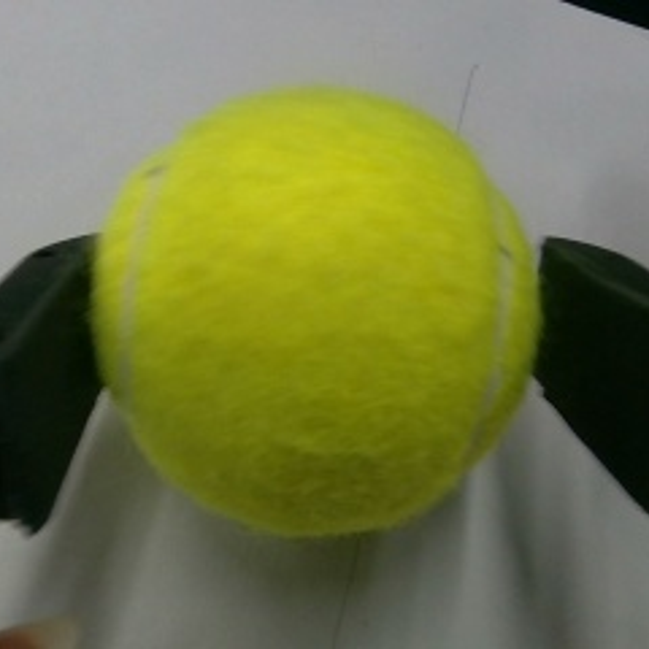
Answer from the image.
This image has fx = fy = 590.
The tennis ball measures 2 inches across.
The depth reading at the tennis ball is 2 inches.
